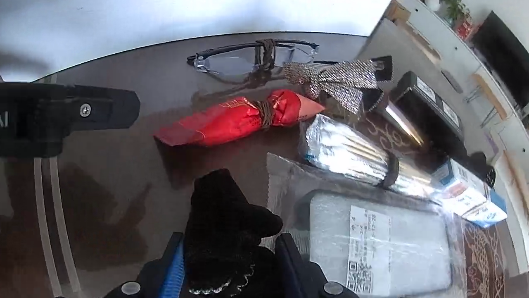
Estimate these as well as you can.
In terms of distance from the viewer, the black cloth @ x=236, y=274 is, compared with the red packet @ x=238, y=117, closer.
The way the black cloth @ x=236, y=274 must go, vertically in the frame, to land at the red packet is up.
